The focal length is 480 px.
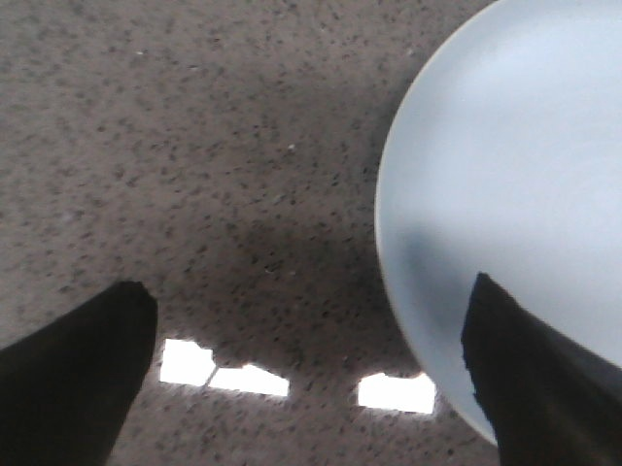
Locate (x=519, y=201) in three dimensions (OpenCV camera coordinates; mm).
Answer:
(81, -4, 187)

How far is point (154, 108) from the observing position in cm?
19.6

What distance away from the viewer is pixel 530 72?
0.638 feet

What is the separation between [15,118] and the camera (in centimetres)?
19.7

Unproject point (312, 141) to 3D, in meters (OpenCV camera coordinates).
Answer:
(0.000, -0.028, 0.193)

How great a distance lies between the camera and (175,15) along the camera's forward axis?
0.661 feet

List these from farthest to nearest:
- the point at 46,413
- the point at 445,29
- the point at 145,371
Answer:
the point at 445,29 > the point at 145,371 > the point at 46,413

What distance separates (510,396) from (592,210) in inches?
5.01

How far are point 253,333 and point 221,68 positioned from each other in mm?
108

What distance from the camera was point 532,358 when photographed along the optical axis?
3.17 inches

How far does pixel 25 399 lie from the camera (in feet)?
0.219

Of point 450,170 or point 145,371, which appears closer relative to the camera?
point 145,371

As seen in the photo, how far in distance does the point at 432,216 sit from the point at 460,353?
5.2 centimetres

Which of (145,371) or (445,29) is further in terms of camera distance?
(445,29)

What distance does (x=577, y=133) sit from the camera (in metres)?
0.190

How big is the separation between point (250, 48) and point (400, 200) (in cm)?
8.9

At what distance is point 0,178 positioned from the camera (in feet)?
0.637

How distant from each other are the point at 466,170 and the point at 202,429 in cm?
14.2

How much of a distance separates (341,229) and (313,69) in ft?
0.221

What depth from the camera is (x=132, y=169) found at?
193 mm

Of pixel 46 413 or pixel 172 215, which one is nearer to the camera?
pixel 46 413

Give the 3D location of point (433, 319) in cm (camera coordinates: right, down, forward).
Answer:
(4.6, 4.1, 18.0)

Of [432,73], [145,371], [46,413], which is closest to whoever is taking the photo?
[46,413]
